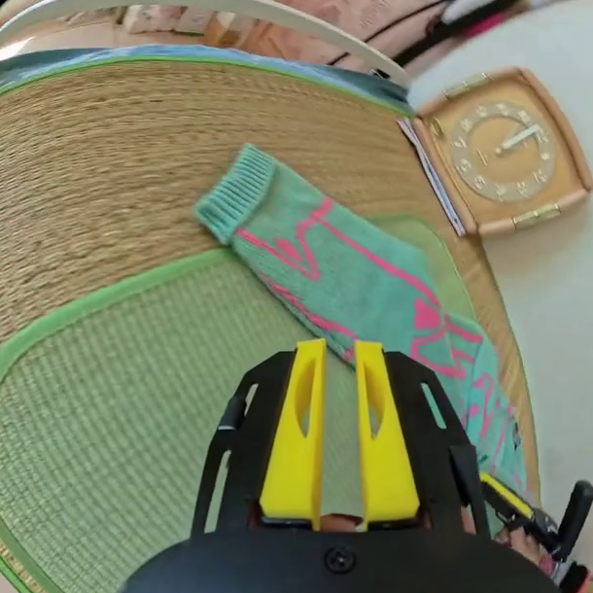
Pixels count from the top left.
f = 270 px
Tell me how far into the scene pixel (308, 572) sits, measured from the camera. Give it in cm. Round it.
Estimated at 3 centimeters.

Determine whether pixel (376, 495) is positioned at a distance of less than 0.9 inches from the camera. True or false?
False

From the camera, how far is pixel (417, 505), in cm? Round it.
Its depth is about 5 centimeters.

